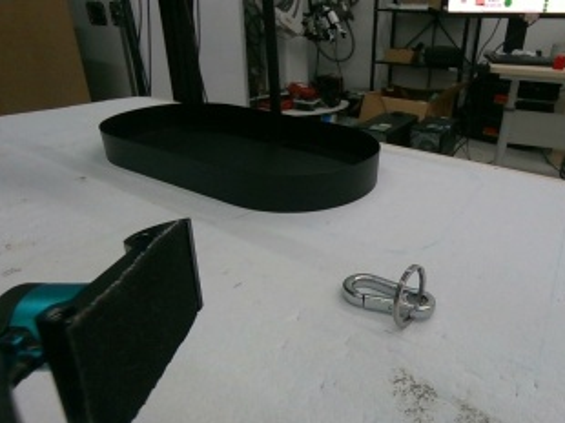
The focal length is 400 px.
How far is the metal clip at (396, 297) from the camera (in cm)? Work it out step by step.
Actual span ~ 3.8 cm
Opposite edges: (354, 304), (428, 293)
Span in pixels = sqrt((428 - 354)**2 + (304 - 293)**2) = 75 px
Distance from the camera = focal length * actual span / span in pixels = 400 * 3.8 / 75 = 20.3 cm
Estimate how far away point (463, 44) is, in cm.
283.3
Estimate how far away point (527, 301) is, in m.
0.21
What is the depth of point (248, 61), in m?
2.79
